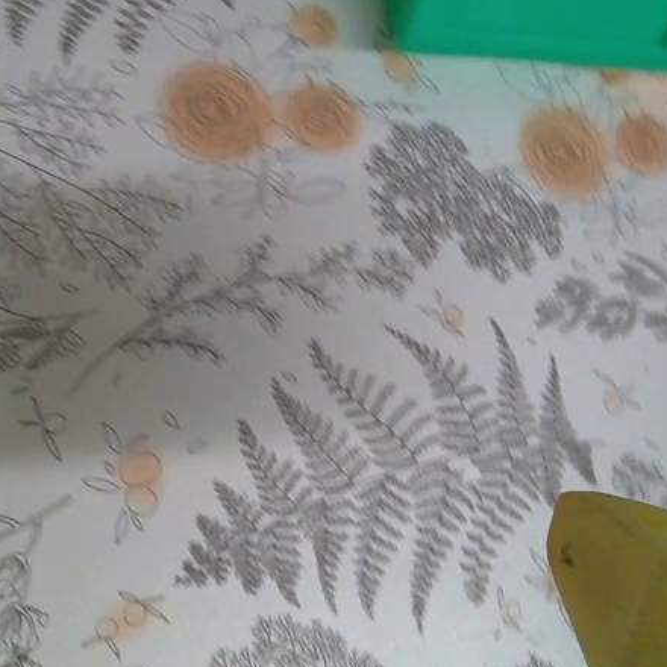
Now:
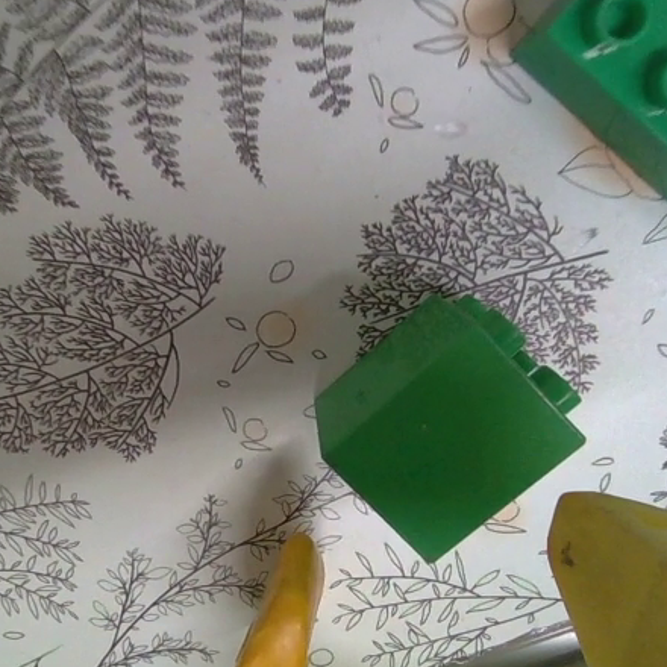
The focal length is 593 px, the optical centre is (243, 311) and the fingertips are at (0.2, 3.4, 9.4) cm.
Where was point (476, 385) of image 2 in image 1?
out of view
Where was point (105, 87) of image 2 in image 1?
[345, 533]
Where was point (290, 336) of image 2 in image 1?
out of view
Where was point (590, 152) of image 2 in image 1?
out of view
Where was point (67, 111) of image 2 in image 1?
[316, 539]
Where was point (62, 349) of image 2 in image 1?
out of view
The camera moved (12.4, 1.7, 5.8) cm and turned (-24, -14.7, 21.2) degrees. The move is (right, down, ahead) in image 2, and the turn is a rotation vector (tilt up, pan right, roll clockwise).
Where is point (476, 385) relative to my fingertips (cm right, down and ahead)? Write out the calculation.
Same point in image 1: out of view, so can't triangulate
Depth by eye ≈ 11.0 cm
Right of the camera = (x − centre x) × depth ÷ focal length = (476 − 243) × 11.0 ÷ 593 = 4.3 cm
Down from the camera = (y − centre y) × depth ÷ focal length = (385 − 311) × 11.0 ÷ 593 = 1.4 cm
From the fingertips = (right, down, depth) − fingertips = (4.3, 1.4, 11.0) − (0.2, 3.4, 9.4) = (4.1, -2.0, 1.6) cm
Would closing now pinch that exact spot? no
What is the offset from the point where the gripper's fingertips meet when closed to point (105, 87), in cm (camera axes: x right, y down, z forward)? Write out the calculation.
Same point in image 1: (345, 533)
Lens distortion: small
Without the rotation = (345, 533) rotated by (24, 14.7, -21.2) degrees = (534, 205)
Shift in x = 534 − 105 = 429 px
Pixels from centre = 534 − 243 = 291 px
Depth = (focal length × move right − pixels from centre × move ahead) ÷ shift = (593 × 12.4 − 291 × 5.8) ÷ 429 = (7353.2 − 1687.8) ÷ 429 = 5665.4 ÷ 429 = 13.2 cm
Right of the camera = (x − centre x) × depth ÷ focal length = (105 − 243) × 13.2 ÷ 593 = -3.1 cm
Down from the camera = (y − centre y) × depth ÷ focal length = (87 − 311) × 13.2 ÷ 593 = -5.0 cm
From the fingertips = (right, down, depth) − fingertips = (-3.1, -5.0, 13.2) − (0.2, 3.4, 9.4) = (-3.3, -8.4, 3.8) cm
Would closing now pinch that exact spot? no
